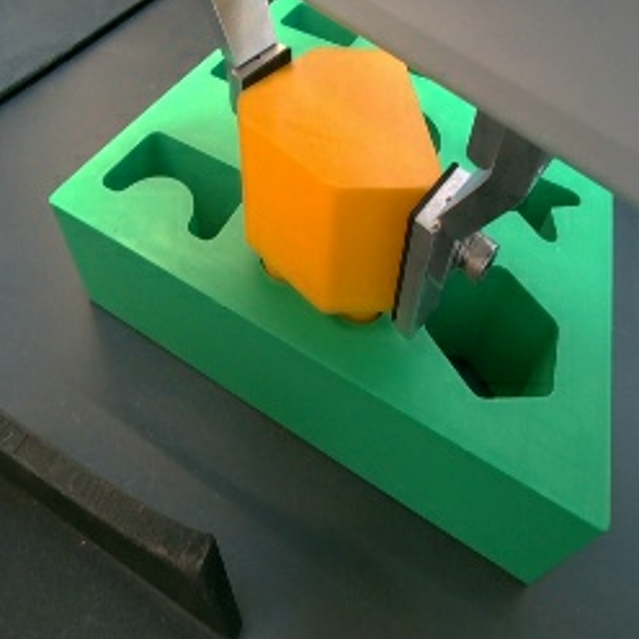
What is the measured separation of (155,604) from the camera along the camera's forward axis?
0.471 ft

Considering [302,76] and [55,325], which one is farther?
[55,325]

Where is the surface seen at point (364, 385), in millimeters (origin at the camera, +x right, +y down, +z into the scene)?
(16, 17, 139)

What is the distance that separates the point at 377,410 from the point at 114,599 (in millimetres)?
108

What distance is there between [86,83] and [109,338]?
205 mm

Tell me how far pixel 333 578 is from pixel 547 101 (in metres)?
0.14

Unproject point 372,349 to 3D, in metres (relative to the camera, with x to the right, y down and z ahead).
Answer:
(0.019, 0.008, 0.147)

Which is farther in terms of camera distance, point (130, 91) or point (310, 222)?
point (130, 91)

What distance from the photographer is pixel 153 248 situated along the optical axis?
0.16 meters

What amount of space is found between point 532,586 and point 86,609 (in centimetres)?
16.9

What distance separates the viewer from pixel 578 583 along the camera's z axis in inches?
6.34

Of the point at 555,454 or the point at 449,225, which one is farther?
the point at 555,454

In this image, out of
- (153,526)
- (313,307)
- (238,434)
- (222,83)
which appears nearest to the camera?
(153,526)

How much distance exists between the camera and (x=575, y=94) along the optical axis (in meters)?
0.06

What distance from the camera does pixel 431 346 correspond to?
149mm

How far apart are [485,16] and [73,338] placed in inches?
8.15

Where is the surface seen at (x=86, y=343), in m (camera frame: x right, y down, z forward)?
(-0.117, 0.009, 0.198)

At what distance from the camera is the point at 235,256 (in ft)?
0.54

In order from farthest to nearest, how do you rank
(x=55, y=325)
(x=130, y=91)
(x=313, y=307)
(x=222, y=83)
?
1. (x=130, y=91)
2. (x=222, y=83)
3. (x=55, y=325)
4. (x=313, y=307)

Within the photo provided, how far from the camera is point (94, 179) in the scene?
0.18 meters

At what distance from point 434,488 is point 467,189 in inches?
3.52

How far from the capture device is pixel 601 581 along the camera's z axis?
162 millimetres

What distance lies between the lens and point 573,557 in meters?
0.17
